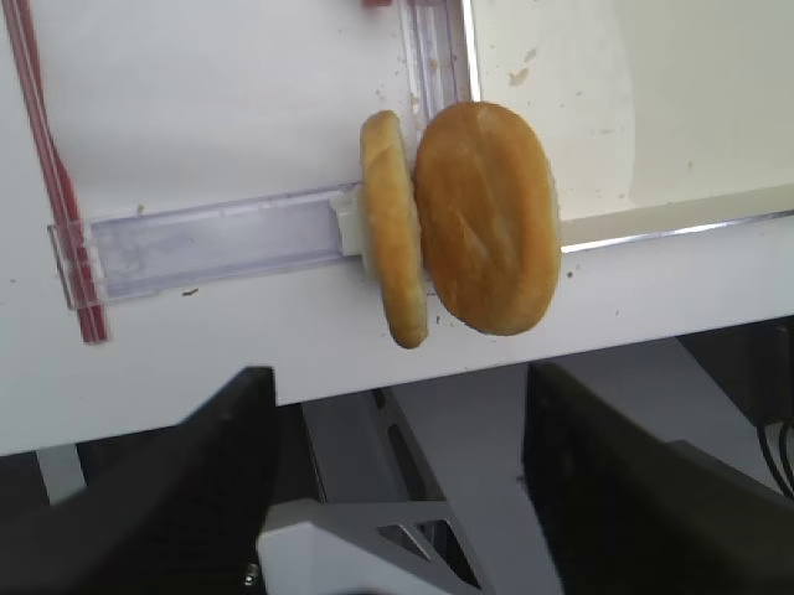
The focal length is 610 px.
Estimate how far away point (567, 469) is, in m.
0.093
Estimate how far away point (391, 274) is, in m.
0.196
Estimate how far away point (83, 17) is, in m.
0.257
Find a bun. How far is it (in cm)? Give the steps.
Location: (486, 201)
Edge pixels: (473, 103), (503, 334)
Apparent span = √((503 − 473)² + (334 − 103)²) = 233 px
Physical span ≈ 8.6 cm
Distance = focal length × physical span ÷ apparent span = 610 × 8.6 ÷ 233 = 22.5 cm
